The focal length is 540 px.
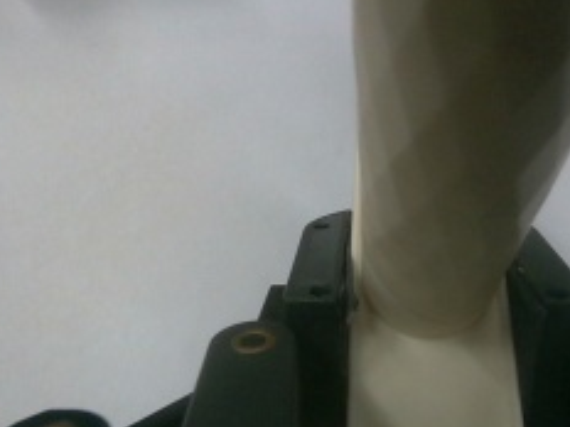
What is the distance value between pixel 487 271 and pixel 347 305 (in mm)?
24

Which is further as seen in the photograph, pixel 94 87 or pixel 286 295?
pixel 94 87

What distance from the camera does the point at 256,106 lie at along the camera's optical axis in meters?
0.245

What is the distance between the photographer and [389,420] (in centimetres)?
7.4

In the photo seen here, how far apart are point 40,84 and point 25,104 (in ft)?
0.042

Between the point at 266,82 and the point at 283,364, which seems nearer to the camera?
the point at 283,364

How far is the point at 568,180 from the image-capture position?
0.208 metres

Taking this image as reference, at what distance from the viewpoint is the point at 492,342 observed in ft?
0.255

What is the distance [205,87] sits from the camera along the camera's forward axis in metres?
0.254

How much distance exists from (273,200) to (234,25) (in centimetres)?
10.9

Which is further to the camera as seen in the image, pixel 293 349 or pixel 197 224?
pixel 197 224

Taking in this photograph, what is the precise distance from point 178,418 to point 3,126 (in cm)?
22.1

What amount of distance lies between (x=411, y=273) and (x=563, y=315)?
2.3 cm

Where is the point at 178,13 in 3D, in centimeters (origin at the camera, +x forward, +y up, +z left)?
(28.5, 10.2, 5.3)

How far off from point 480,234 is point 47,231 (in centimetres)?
19.5

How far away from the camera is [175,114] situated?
0.810 feet

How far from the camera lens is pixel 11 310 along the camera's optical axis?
202 mm

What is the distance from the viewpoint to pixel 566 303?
69mm

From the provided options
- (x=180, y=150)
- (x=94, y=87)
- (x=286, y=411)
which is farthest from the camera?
(x=94, y=87)

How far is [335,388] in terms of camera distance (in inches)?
3.08

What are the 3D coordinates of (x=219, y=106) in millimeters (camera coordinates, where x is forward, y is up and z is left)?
(247, 48, 28)

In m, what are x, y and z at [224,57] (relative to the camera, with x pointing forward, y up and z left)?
(0.264, 0.074, 0.028)

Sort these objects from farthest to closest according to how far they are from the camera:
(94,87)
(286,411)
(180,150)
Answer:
(94,87) → (180,150) → (286,411)
